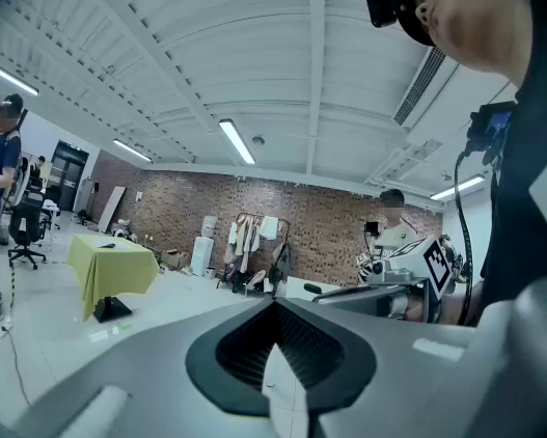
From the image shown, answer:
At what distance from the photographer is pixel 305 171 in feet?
11.12

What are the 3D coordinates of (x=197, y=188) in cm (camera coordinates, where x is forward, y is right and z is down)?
(379.5, -196.2, -80.7)

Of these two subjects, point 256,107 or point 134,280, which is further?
point 256,107

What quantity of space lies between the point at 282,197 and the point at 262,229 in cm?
93.1

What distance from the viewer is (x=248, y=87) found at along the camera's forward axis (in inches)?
65.81

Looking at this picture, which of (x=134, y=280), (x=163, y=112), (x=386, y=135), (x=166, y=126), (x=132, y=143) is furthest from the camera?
(x=132, y=143)

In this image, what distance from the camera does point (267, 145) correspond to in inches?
116.94

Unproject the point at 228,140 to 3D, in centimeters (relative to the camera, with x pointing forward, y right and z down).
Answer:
(297.3, -90.8, -161.9)

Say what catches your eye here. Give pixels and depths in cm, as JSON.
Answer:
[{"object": "brick wall", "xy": [275, 203], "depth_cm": 340.5}]

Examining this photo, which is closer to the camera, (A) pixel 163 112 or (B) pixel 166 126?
(A) pixel 163 112

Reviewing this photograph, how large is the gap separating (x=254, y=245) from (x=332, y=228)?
1.62 metres

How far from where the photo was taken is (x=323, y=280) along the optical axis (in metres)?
2.99

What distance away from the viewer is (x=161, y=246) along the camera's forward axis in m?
3.69

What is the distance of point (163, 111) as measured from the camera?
7.133 feet

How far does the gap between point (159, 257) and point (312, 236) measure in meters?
3.51

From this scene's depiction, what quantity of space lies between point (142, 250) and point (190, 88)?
217.4 cm

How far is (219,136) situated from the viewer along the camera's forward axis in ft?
8.78

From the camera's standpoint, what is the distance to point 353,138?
219.7cm
